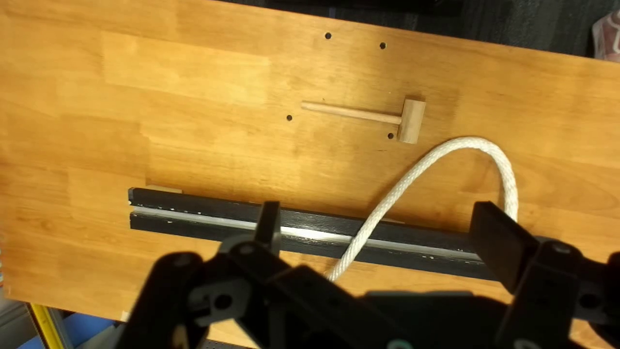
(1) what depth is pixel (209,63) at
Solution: 22 in
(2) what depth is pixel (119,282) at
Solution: 27 in
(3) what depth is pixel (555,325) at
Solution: 3 in
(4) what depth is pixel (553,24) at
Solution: 54 in
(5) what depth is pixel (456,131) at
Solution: 21 in
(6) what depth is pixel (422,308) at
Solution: 4 in
